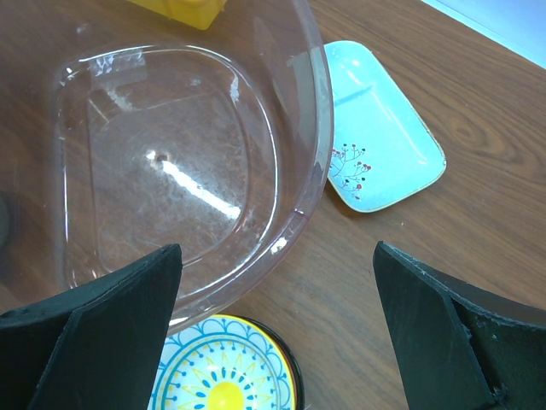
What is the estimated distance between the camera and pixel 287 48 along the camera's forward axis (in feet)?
0.897

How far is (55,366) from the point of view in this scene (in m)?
0.066

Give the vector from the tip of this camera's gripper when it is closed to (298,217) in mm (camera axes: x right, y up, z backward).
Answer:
(13, 13, -69)

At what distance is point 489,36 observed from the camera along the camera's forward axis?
467 millimetres

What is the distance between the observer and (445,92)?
434 millimetres

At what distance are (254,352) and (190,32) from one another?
416 millimetres

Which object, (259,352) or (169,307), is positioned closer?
(169,307)

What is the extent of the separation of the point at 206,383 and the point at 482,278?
302 mm

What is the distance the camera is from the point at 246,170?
0.397 meters

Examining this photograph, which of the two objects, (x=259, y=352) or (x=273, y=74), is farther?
(x=273, y=74)

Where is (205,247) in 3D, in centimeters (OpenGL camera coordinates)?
(-8.2, -4.1, -37.0)

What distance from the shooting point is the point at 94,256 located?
36.7 centimetres

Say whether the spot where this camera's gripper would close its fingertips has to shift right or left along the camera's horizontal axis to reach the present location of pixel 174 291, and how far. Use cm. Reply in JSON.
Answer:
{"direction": "left", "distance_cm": 4.3}

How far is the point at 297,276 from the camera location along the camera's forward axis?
36.3 centimetres

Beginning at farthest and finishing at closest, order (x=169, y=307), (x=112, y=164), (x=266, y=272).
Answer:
(x=112, y=164) > (x=266, y=272) > (x=169, y=307)

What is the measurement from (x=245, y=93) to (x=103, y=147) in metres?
0.187

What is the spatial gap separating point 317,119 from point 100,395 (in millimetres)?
201

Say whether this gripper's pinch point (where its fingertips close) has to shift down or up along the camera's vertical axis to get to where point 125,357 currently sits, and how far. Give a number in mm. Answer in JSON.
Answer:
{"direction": "down", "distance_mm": 25}

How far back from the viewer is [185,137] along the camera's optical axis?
0.410 meters

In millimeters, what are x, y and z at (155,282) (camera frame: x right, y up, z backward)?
(-44, -25, -118)

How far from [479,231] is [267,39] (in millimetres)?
314

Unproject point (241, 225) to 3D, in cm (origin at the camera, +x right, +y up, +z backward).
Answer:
(-4.3, -1.7, -37.8)

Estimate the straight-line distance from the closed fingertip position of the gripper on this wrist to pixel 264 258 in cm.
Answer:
6.9

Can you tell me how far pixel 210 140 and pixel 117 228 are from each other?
148 mm

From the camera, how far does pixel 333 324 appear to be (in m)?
0.348

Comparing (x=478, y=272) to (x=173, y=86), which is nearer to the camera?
(x=478, y=272)

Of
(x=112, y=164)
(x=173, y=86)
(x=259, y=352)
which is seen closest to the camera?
(x=259, y=352)
